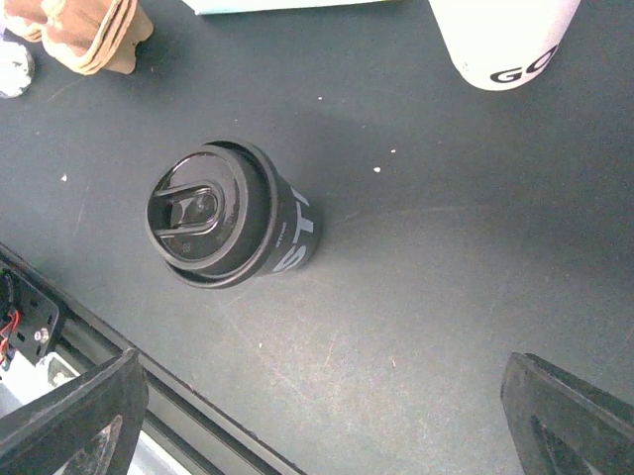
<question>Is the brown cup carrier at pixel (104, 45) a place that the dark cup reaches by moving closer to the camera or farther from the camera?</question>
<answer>farther</answer>
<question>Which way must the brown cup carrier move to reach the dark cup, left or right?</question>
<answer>right</answer>
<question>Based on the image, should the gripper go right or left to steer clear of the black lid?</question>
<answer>right</answer>
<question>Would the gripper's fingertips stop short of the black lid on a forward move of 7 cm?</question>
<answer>yep</answer>
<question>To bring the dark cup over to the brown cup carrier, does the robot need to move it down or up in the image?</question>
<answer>up</answer>
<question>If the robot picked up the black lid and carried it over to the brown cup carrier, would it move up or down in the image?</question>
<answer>up</answer>
